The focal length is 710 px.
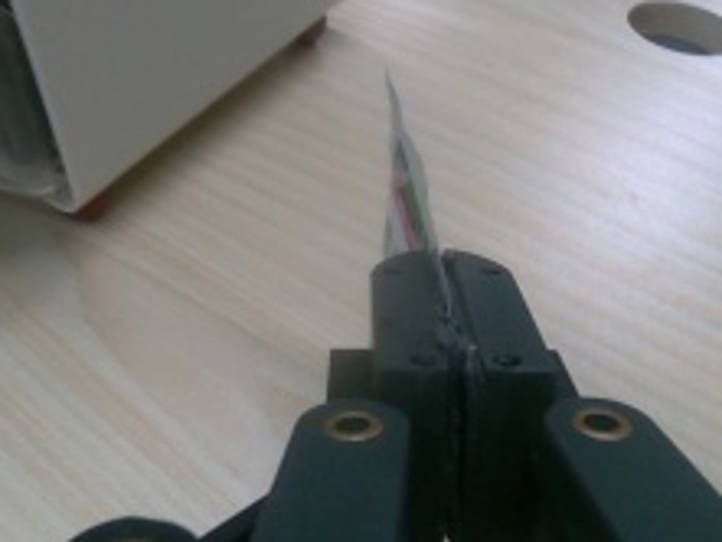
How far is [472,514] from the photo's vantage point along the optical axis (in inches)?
3.17

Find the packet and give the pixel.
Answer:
[406, 191]

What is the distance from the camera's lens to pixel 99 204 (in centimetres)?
21.5

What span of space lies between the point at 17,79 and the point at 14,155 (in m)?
0.021

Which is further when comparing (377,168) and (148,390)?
(377,168)

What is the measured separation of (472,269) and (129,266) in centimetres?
12.4

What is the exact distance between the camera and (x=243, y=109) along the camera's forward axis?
25.6 cm

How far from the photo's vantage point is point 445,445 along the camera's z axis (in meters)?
0.082

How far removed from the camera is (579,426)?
0.072 meters

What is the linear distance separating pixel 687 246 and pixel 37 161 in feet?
0.621

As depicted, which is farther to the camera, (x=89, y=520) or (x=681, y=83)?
(x=681, y=83)

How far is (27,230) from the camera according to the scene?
0.212m

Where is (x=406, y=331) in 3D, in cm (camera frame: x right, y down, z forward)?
(0.6, 0.7, 8.9)

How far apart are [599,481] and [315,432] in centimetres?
2.7

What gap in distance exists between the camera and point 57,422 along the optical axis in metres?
0.170

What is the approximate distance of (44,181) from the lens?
0.185 metres

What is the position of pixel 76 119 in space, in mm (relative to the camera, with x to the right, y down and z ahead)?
(-71, -38, 176)

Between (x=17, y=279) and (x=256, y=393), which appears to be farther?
(x=17, y=279)
